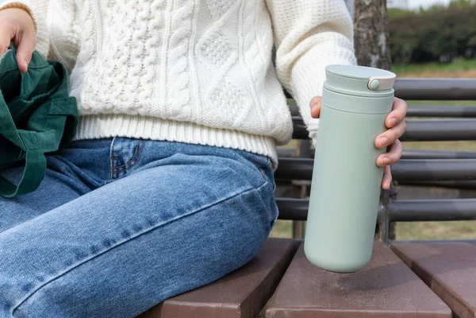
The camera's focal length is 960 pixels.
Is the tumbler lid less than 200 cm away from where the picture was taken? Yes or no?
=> yes
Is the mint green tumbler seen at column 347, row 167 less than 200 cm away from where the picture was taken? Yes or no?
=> yes
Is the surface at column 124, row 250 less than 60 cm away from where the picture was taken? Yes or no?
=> no
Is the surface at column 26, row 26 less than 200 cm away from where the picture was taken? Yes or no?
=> yes
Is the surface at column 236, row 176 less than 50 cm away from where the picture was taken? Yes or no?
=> no
